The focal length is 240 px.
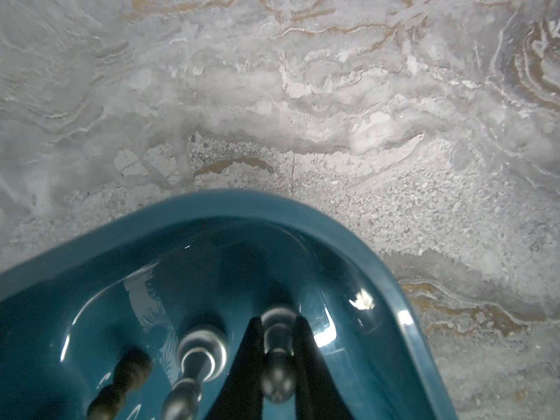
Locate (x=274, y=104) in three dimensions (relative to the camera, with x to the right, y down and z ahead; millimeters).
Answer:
(-3, -48, 112)

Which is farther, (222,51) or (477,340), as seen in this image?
(477,340)

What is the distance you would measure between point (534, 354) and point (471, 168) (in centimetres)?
10.2

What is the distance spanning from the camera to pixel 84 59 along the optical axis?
10.8 cm

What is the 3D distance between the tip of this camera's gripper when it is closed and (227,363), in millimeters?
42

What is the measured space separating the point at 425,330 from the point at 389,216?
0.200 ft

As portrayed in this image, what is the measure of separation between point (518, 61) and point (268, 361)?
17.2 centimetres

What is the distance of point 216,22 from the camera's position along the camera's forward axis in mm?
107

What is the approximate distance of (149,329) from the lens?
0.118 m

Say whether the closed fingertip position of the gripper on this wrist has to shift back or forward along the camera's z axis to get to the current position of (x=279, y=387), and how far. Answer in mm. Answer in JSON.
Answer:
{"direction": "back", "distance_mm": 20}

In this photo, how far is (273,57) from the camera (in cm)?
11.0

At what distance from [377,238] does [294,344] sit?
0.217ft

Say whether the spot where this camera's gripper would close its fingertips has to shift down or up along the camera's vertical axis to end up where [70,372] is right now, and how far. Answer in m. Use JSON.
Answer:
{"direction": "down", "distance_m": 0.028}

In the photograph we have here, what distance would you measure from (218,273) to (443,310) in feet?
0.389

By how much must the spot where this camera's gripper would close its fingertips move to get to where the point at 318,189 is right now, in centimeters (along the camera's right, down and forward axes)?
(1.9, -5.6, 2.0)

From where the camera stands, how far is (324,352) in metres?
0.120

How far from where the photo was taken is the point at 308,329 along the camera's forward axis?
0.087 metres

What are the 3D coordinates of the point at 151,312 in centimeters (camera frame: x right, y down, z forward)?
(-6.2, 4.6, 11.7)

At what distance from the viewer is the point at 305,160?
0.380 feet

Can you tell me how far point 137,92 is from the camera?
0.110 meters

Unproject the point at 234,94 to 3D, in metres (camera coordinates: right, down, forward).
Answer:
(-0.022, -0.053, 0.111)

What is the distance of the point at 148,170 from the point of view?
0.375ft

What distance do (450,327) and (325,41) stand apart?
0.153 metres
